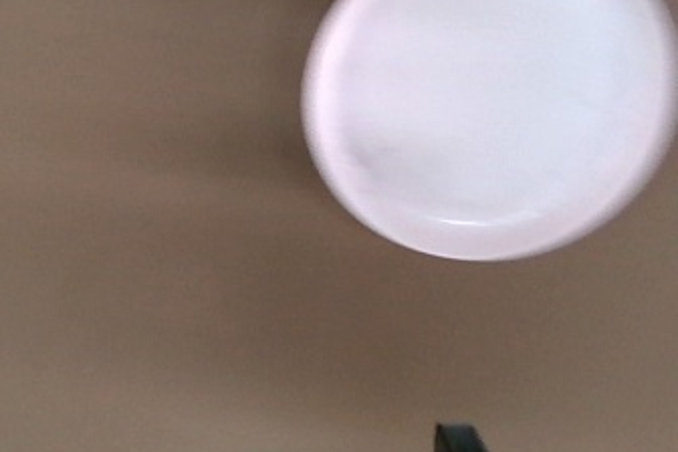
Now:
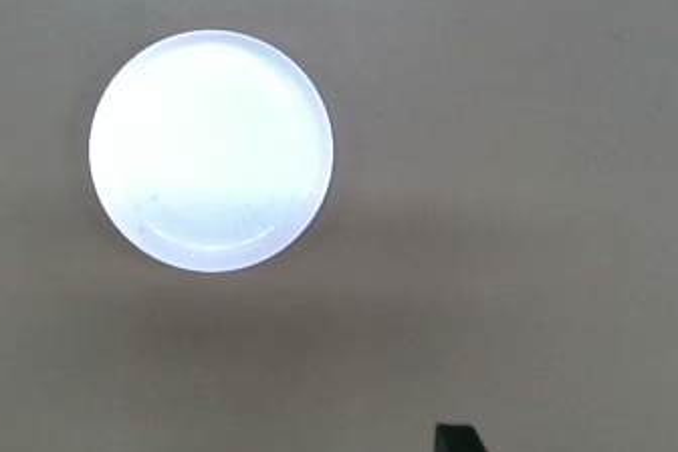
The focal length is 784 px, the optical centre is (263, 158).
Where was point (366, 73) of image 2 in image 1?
out of view
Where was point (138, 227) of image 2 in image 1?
[361, 187]
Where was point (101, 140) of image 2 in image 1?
[326, 67]
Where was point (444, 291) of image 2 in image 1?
out of view
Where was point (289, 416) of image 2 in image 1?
[521, 426]
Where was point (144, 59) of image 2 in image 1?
out of view
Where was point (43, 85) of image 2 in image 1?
out of view
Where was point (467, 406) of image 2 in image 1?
out of view
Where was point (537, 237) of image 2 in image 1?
out of view
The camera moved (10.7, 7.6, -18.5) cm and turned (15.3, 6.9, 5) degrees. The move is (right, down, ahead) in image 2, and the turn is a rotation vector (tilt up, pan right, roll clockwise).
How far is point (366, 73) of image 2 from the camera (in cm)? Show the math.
Match in image 1: out of view, so can't triangulate
Estimated depth: about 60.9 cm
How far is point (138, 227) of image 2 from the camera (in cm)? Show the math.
Match in image 1: (361, 187)
Lens distortion: small
Corrected for the turn = (361, 187) rotated by (-15.3, -6.9, -5) degrees = (280, 398)
Parallax in y = 398 - 227 = 171 px
Pixels from centre = 398 - 158 = 240 px
Depth = (focal length * move down - pixels from centre * move ahead) / parallax = (784 * 7.6 - 240 * (-18.5)) / 171 = (5958.4 - (-4440)) / 171 = 10398.4 / 171 = 60.8 cm
